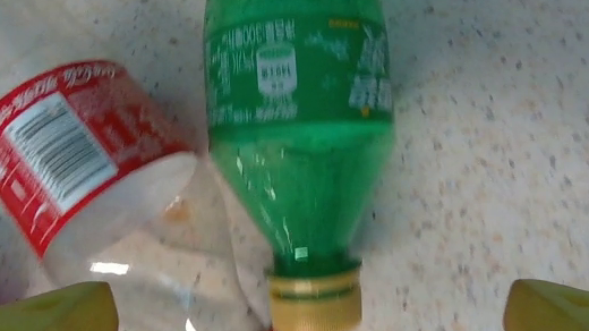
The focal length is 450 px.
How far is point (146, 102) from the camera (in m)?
0.16
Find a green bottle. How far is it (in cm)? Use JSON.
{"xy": [299, 88], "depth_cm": 11.9}
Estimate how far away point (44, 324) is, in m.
0.07
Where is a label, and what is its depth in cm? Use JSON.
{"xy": [73, 129], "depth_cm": 13.5}
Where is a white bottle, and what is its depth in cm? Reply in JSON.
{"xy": [83, 160], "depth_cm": 13.2}
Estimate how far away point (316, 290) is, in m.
0.13
